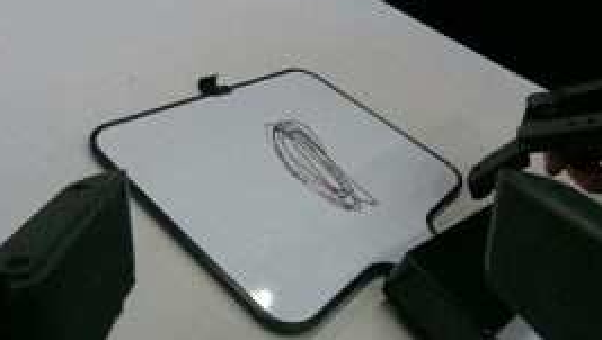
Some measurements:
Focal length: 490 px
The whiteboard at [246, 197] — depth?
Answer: 26.5 centimetres
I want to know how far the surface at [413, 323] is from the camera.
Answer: 23.8 centimetres
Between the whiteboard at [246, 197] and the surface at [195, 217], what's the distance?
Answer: 3.4 centimetres
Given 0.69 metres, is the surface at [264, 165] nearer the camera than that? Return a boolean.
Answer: True
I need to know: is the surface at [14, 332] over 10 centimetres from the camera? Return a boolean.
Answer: False
